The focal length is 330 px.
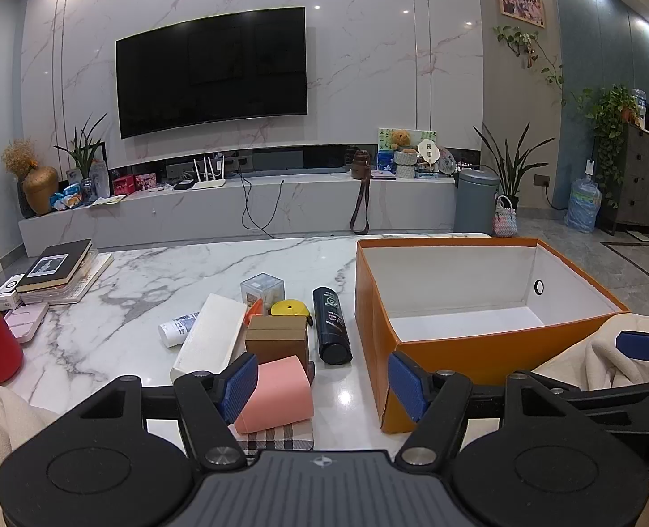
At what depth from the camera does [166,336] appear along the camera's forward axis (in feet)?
1.322

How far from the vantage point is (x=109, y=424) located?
0.195ft

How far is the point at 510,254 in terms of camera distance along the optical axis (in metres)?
0.444

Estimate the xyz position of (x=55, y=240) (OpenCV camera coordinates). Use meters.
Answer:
(-1.945, -0.191, 1.837)

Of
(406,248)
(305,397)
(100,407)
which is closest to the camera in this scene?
(100,407)

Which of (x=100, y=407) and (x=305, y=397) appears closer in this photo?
(x=100, y=407)

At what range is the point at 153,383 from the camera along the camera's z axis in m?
0.357

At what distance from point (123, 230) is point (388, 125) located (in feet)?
5.940

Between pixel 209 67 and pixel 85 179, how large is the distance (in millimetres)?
1132

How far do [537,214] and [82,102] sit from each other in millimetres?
3491

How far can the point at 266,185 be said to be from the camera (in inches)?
72.01

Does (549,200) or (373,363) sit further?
(549,200)

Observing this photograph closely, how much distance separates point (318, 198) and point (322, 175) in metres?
0.191

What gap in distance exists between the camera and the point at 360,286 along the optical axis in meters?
0.406

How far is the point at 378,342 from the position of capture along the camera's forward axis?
30.5cm

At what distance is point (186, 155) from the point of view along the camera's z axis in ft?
6.382

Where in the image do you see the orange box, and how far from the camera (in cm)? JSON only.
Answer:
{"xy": [477, 356], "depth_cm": 24.6}

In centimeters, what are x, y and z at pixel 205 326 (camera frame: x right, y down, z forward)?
(-15.3, 8.1, 40.6)
